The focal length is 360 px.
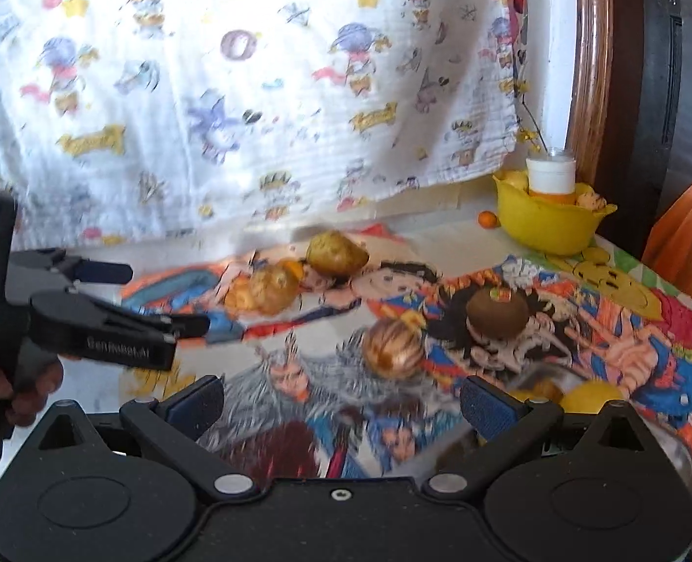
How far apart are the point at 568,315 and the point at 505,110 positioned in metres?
0.342

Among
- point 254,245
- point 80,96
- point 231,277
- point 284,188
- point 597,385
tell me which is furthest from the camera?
point 254,245

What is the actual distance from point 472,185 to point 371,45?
1.117ft

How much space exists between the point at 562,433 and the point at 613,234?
90.9 cm

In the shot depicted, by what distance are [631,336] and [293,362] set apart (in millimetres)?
375

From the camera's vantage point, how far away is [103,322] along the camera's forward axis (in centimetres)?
16.0

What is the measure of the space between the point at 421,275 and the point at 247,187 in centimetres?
23.8

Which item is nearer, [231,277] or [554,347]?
[554,347]

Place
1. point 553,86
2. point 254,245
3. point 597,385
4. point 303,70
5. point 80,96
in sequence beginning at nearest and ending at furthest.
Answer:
point 597,385 < point 80,96 < point 303,70 < point 254,245 < point 553,86

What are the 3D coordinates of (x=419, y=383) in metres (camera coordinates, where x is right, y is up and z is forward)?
(0.063, -0.087, 0.299)

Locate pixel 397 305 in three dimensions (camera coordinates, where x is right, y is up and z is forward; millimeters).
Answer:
(55, -26, 389)

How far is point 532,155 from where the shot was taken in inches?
19.61

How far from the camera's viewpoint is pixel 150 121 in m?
0.291

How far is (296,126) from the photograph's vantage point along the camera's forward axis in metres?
0.355

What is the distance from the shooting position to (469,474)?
0.058 meters

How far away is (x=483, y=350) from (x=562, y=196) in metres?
0.315

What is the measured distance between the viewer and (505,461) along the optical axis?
0.061m

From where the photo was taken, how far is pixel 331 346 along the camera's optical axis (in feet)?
1.088

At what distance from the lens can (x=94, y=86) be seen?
9.81 inches

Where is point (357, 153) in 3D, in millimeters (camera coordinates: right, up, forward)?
(13, 149, 411)

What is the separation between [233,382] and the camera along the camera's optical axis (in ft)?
0.921

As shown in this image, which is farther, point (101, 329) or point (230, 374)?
point (230, 374)

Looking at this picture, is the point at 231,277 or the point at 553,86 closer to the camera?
the point at 231,277
